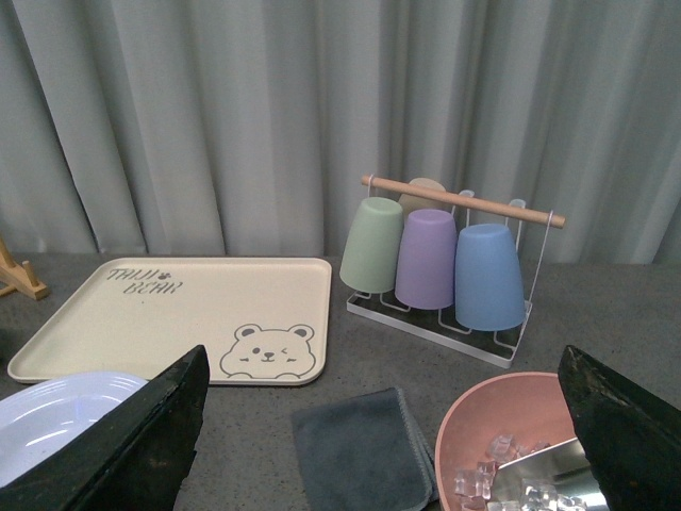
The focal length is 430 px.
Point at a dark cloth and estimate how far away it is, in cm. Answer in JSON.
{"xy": [362, 448], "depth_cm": 40.7}
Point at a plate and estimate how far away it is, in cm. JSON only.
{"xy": [53, 425], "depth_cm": 42.3}
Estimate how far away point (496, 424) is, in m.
0.377
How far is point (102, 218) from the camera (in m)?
0.718
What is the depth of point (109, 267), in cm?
71.1
